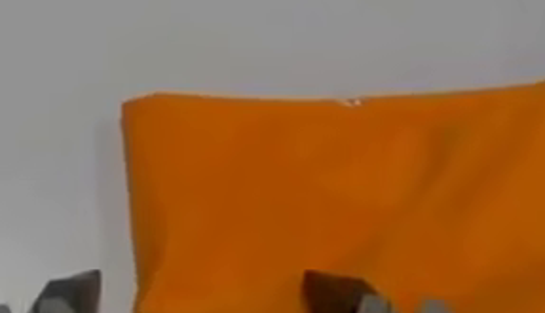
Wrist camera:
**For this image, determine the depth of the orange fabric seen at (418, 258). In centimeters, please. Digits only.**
27.9

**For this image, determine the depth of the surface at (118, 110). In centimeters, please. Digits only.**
27.3

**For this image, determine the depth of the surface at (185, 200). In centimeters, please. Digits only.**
24.6

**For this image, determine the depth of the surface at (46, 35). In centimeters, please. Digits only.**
28.3

